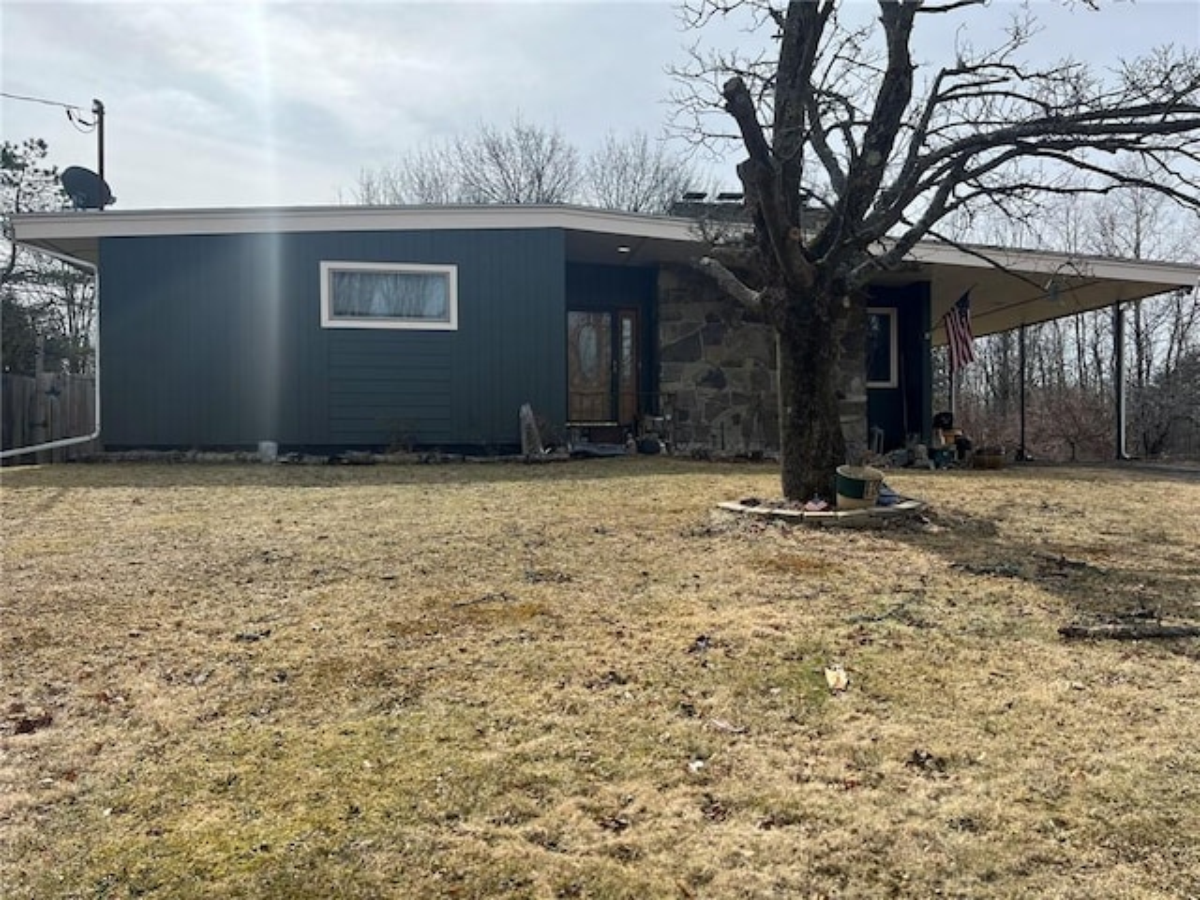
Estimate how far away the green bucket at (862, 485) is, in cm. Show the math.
Edge pixels: (835, 483), (883, 483)
Physical size ≈ 30.9 cm
Size in pixels = 883 - 835 = 48 px
Focal length ≈ 830 px
Distance = focal length * physical size / size in pixels = 830 * 30.9 / 48 = 534.3 cm
